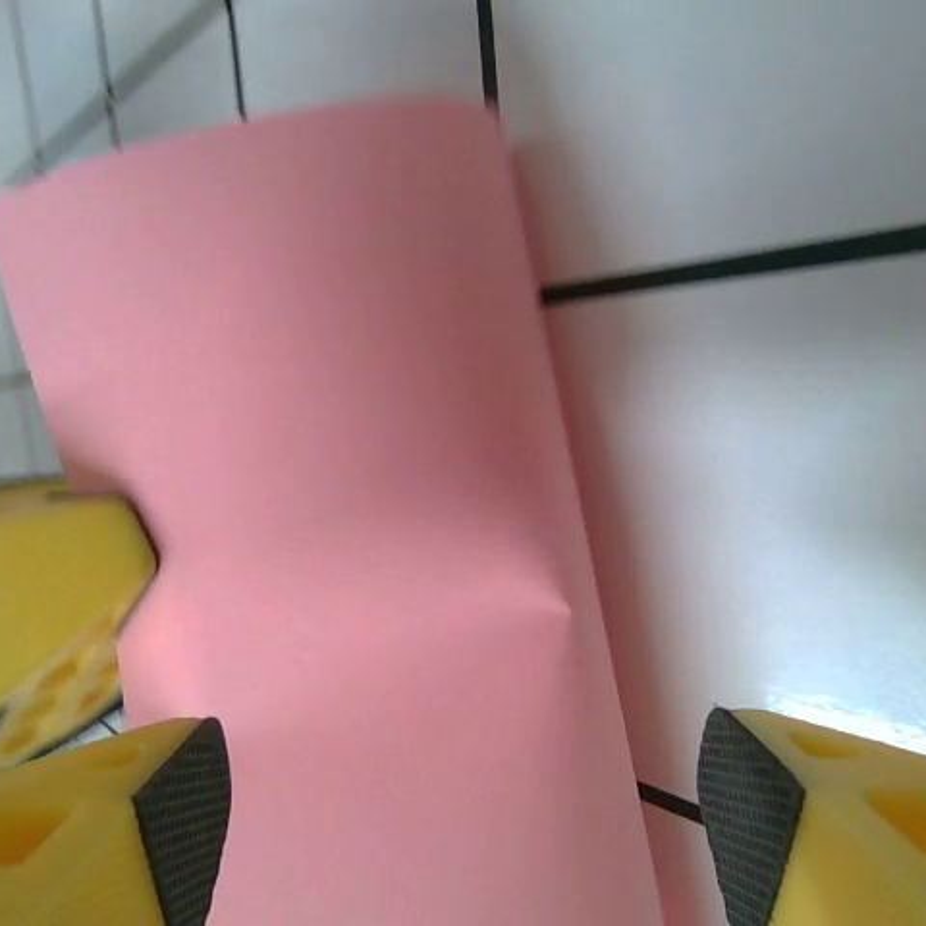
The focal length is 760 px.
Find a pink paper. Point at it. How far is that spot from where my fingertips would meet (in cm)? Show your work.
Where the fingertips would meet: pixel (463, 752), depth: about 9.3 cm
Pink paper: pixel (282, 336), depth: about 12.9 cm
Forward = object depth - fingertip depth = 12.9 - 9.3 = 3.6 cm
Right of the fingertips: about -3.0 cm
Down from the fingertips: about -5.7 cm
Total distance = sqrt(forward^2 + right^2 + down^2) = sqrt(3.6^2 + (-3.0)^2 + (-5.7)^2) = 7.4 cm
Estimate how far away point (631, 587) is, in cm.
14.8
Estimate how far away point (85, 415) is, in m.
0.135
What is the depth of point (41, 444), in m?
0.442
